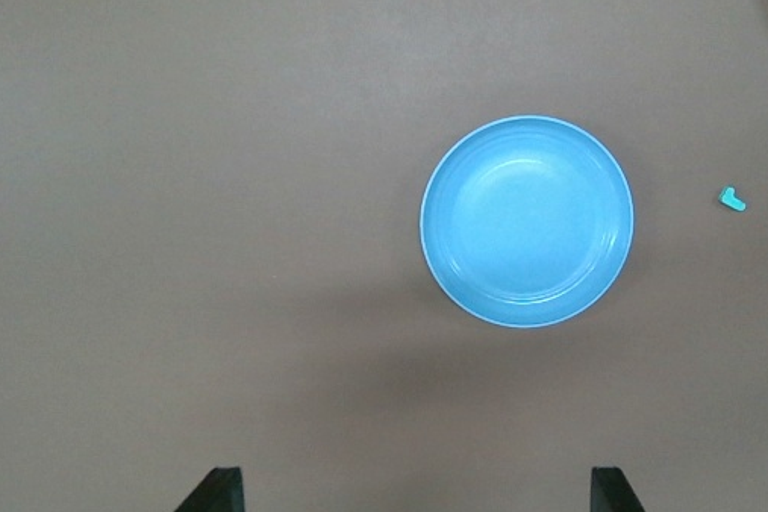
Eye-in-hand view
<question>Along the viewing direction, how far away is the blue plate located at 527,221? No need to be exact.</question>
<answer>0.56m or so.</answer>
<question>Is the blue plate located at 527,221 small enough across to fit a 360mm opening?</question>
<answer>Yes.</answer>
